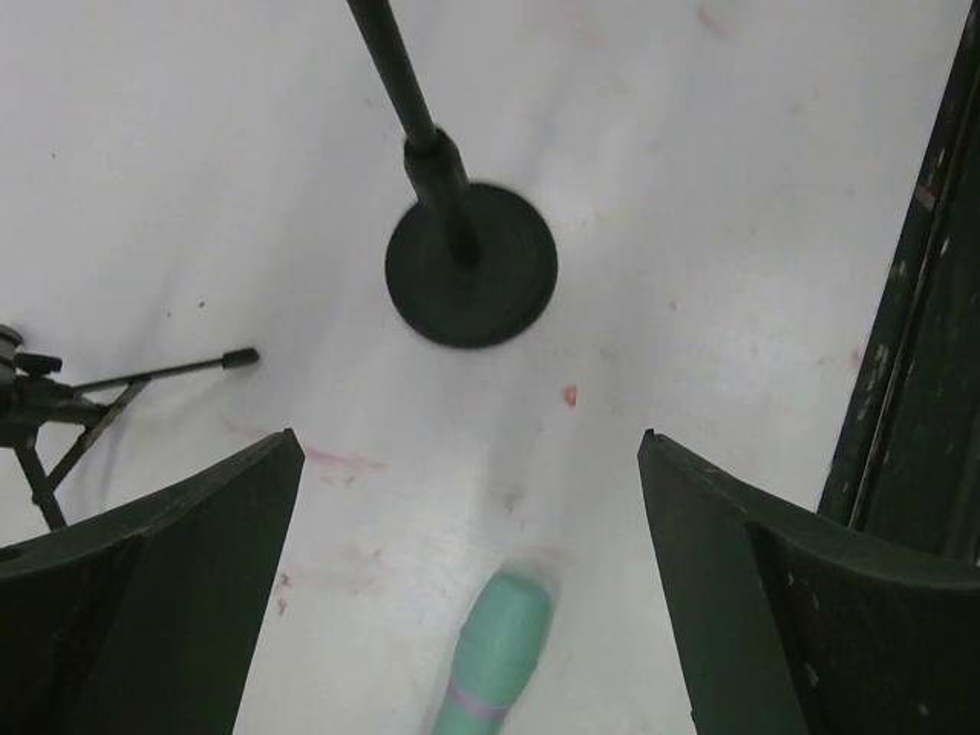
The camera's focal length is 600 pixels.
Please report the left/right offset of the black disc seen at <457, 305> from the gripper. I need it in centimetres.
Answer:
left: 1.7 centimetres
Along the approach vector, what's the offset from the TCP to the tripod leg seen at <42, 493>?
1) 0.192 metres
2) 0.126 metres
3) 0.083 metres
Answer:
3) 0.083 metres
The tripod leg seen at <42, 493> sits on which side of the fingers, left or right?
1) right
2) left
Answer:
2) left
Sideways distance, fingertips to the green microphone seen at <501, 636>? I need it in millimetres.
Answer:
right: 10 millimetres
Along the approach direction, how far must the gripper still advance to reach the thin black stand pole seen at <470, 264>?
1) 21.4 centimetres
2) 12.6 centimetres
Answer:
1) 21.4 centimetres
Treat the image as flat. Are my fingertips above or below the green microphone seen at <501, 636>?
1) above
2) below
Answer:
1) above
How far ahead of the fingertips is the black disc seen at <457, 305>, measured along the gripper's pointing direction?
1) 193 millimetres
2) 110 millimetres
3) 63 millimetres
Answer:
1) 193 millimetres
